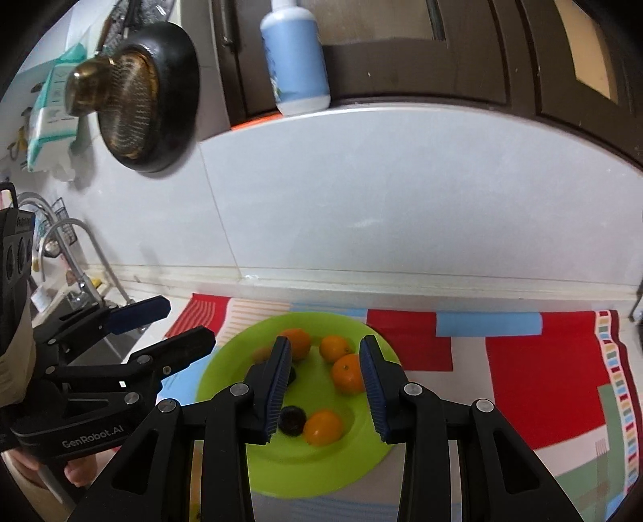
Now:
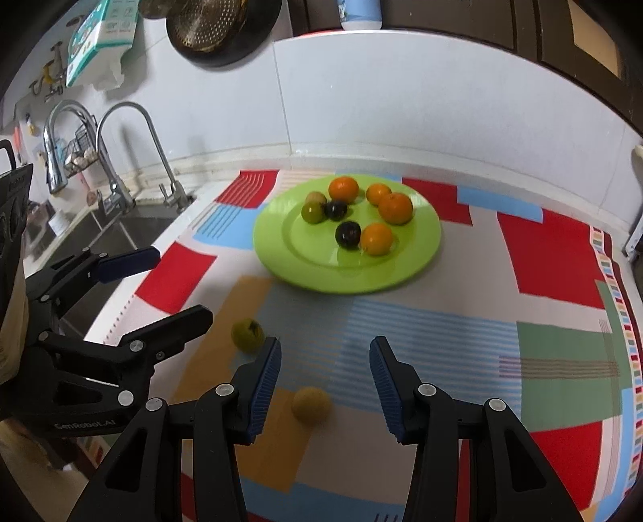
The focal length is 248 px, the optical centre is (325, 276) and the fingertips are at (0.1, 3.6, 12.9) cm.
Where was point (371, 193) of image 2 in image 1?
[325, 349]
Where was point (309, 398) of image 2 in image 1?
out of view
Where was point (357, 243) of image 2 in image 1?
[301, 433]
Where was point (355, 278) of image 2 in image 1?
[299, 476]
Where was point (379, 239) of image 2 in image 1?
[326, 433]
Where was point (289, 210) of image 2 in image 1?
[238, 361]
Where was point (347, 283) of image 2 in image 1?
[290, 483]
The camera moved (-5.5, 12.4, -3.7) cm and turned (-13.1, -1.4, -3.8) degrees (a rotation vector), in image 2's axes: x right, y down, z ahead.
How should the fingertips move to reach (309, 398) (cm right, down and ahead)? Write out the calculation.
Match in image 1: out of view, so can't triangulate
Depth by eye ≈ 15.2 cm
Right of the camera ≈ -1.1 cm
Down from the camera ≈ 8.3 cm
From the fingertips = (right, down, depth) - fingertips = (-1.1, 8.3, 15.2) - (0.1, 3.6, 12.9) = (-1.2, 4.7, 2.3) cm
Between the fingers? no
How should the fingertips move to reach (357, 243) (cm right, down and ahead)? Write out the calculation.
Match in image 1: (301, 433)
Lens distortion: too large to triangulate
Depth by eye ≈ 25.0 cm
Right of the camera = (x - centre x) × depth / focal length = (357 - 325) × 25.0 / 248 = 3.2 cm
Down from the camera = (y - centre y) × depth / focal length = (243 - 276) × 25.0 / 248 = -3.3 cm
From the fingertips = (right, down, depth) - fingertips = (3.2, -3.3, 25.0) - (0.1, 3.6, 12.9) = (3.1, -6.9, 12.1) cm
Between the fingers? no
